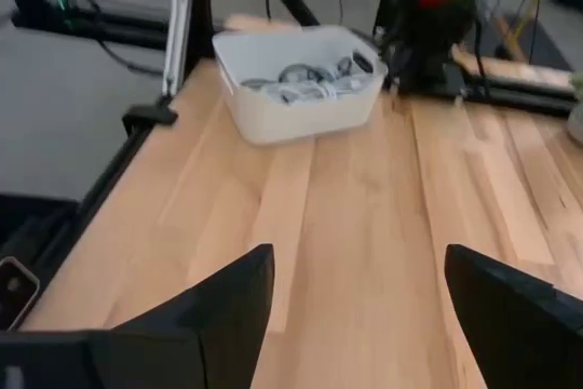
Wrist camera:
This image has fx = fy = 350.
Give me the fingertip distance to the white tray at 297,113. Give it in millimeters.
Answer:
322
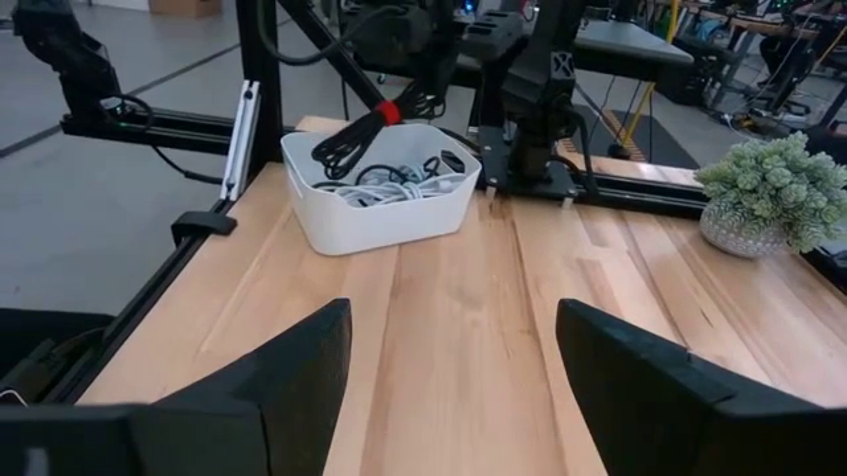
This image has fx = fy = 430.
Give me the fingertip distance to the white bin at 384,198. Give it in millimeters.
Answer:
342
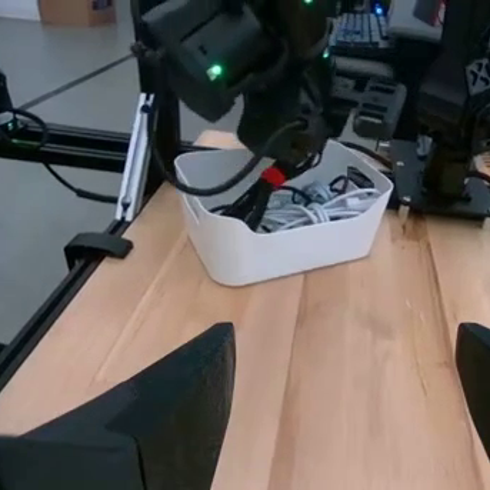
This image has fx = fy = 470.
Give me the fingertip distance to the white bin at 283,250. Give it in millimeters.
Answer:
328
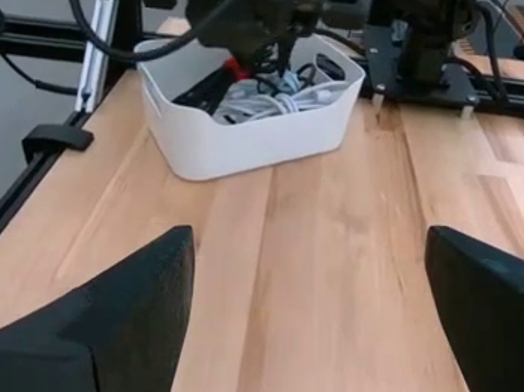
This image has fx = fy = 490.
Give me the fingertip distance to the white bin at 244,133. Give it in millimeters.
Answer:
317
